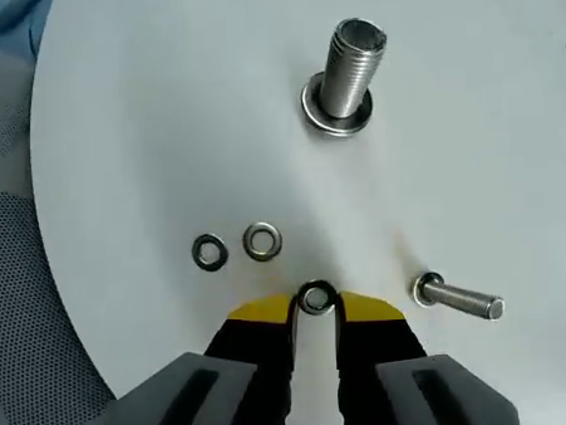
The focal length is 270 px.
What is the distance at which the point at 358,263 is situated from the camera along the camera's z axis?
13.1 centimetres

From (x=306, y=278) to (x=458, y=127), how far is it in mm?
130

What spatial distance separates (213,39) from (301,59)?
0.06 metres

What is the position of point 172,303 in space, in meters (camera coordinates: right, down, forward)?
(-0.061, 0.051, 0.132)

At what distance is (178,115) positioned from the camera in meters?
0.14

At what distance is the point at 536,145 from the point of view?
0.434ft

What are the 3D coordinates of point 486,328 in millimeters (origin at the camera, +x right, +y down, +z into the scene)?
(128, 82, 124)

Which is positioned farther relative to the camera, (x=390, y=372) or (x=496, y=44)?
(x=496, y=44)

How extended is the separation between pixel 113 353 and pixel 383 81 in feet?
0.81

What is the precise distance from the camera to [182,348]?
0.13m

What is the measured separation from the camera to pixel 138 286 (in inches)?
5.24

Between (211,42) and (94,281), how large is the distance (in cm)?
17.2

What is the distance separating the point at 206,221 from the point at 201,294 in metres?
0.04

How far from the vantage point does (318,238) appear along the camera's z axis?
5.22 inches

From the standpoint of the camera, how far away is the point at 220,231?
134mm

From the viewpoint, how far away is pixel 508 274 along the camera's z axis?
126 millimetres

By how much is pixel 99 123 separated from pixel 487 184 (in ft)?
0.85

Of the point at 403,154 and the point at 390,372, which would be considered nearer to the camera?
the point at 390,372

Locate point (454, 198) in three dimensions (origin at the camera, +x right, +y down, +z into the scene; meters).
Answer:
(0.100, -0.006, 0.132)

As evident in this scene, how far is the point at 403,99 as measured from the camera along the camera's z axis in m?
0.14
